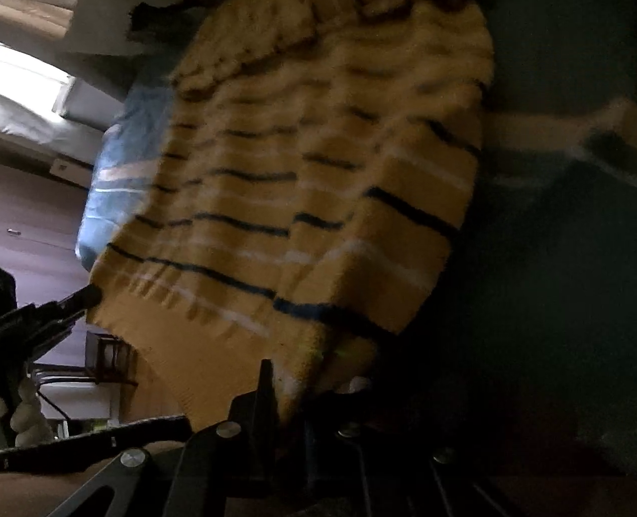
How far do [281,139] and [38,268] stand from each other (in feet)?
5.94

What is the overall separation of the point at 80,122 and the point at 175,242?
1224mm

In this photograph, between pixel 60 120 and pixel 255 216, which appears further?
pixel 60 120

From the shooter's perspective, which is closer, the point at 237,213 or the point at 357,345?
the point at 357,345

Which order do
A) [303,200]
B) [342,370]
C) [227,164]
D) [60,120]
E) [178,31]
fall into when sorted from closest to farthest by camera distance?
[342,370], [303,200], [227,164], [178,31], [60,120]

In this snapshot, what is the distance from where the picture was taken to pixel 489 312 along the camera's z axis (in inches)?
4.88

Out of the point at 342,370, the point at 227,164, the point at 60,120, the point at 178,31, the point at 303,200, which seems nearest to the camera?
the point at 342,370

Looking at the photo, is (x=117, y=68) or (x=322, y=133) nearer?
(x=322, y=133)

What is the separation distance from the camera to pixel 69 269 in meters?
1.36

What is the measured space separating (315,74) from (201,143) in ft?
0.41

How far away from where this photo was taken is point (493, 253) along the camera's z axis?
0.13 meters

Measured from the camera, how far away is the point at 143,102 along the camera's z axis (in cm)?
45.8

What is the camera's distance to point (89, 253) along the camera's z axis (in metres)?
0.43

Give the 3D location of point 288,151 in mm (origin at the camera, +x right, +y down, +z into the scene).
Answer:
(-18, -69, 192)

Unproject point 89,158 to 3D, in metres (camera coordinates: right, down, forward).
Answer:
(-0.957, -0.455, 1.010)

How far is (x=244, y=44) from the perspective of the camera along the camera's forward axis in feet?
0.85

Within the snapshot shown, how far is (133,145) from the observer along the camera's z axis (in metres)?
0.42

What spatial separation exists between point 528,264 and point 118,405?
220.7cm

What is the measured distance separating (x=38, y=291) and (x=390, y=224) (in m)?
1.93

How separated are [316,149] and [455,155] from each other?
8.2 centimetres

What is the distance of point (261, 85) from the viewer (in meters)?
0.23

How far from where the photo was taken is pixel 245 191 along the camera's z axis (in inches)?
7.97

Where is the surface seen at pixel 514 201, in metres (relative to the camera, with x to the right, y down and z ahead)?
(0.093, -0.029, 0.124)
